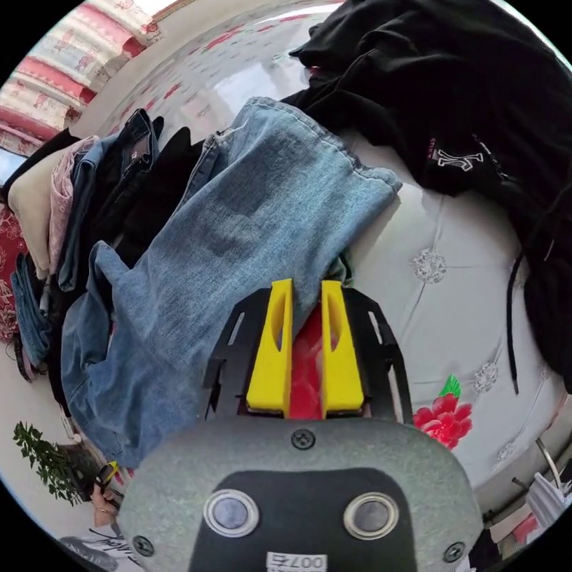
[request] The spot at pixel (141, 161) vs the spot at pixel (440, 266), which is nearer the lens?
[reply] The spot at pixel (440, 266).
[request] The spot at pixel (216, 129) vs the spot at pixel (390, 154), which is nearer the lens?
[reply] The spot at pixel (390, 154).
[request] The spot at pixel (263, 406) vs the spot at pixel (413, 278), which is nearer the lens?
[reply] The spot at pixel (263, 406).
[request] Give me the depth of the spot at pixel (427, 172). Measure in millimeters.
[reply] Roughly 158 mm.
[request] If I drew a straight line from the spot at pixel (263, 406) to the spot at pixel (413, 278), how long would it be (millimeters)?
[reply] Roughly 182 mm.
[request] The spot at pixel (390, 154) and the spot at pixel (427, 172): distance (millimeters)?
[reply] Roughly 57 mm.
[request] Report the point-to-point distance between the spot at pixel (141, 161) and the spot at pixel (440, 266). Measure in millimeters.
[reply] Roughly 509 mm.
